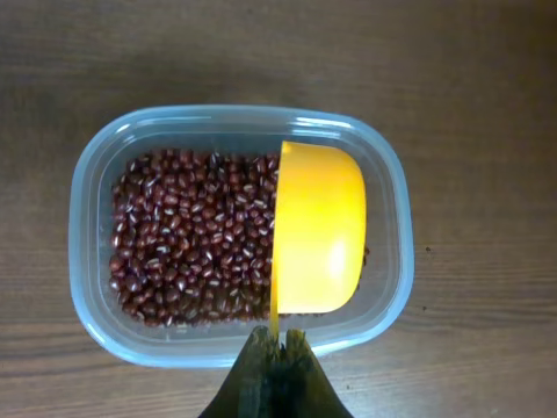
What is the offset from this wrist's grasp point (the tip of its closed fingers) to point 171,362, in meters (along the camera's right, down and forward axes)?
(-0.047, 0.031, 0.067)

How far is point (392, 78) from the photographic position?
29.2 cm

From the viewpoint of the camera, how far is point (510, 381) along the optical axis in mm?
280

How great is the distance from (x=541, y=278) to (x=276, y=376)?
0.313 meters

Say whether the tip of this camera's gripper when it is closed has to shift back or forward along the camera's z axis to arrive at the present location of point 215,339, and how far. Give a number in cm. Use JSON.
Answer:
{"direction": "forward", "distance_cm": 9.2}

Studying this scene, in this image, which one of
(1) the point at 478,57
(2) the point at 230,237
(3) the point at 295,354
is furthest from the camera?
(1) the point at 478,57

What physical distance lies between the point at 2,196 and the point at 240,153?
141mm

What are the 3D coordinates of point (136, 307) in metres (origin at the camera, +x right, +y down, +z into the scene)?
(-0.068, 0.047, 0.180)

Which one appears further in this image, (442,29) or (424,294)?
(442,29)

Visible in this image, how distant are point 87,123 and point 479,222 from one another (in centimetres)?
29.0

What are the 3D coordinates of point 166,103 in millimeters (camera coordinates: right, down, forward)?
(-73, -69, 248)

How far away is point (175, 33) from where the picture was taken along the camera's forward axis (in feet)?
0.840

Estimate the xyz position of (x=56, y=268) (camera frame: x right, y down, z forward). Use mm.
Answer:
(-129, 35, 219)

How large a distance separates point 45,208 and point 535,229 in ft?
1.177

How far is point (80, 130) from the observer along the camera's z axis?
233 millimetres

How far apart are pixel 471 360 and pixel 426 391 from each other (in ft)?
0.143

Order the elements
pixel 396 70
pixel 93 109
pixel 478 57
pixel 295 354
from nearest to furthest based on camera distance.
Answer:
1. pixel 295 354
2. pixel 93 109
3. pixel 396 70
4. pixel 478 57

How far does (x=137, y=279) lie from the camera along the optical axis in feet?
0.598

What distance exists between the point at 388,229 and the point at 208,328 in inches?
4.20

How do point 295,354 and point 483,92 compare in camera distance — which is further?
point 483,92

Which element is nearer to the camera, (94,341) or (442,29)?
(94,341)

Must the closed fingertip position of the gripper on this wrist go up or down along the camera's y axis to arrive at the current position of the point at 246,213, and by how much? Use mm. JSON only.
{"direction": "up", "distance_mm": 32}

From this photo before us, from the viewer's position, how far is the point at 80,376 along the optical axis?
8.44 inches

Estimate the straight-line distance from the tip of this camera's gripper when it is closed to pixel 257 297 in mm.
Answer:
107

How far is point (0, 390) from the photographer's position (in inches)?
8.05

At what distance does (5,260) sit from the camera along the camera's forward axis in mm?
213

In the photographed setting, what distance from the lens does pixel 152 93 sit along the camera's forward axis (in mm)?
246
